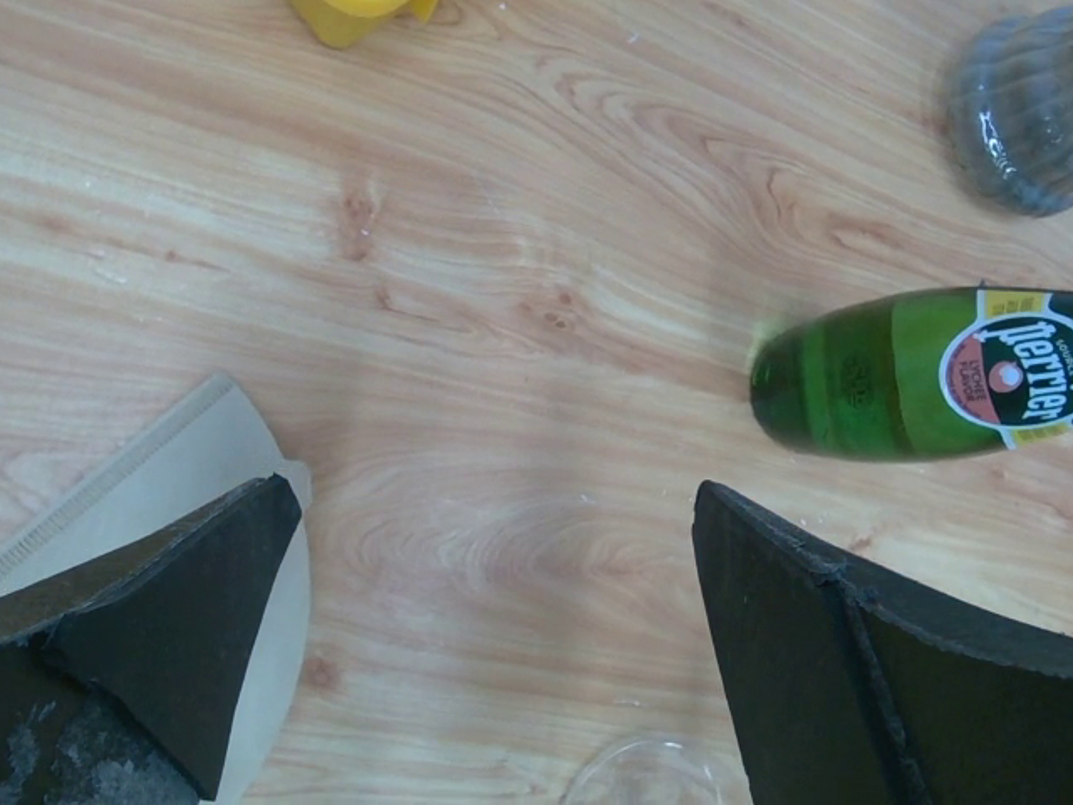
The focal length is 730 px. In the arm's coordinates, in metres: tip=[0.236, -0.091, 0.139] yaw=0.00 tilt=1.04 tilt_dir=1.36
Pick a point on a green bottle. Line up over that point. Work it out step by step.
Green bottle: at (949, 373)
Where the gripper would land: (364, 492)
Offset right in the image ≈ 0.180 m
Offset up in the image ≈ 0.042 m
Image right, in the arm's axes = (cos(yaw), sin(yaw)) = (cos(0.00), sin(0.00)) = (1.000, 0.000)
Image up, in the arm's axes = (-sin(yaw), cos(yaw)) = (0.000, 1.000)
Move = offset right × image right + offset up × image up = 0.180 × (1.000, 0.000) + 0.042 × (0.000, 1.000) = (0.180, 0.042) m
Goal = tip + move = (0.236, -0.091) + (0.180, 0.042) = (0.416, -0.049) m
Distance to move = √(0.180² + 0.042²) = 0.185 m
Lined up before the move (within 0.02 m)? 0.185 ≥ 0.02, so no
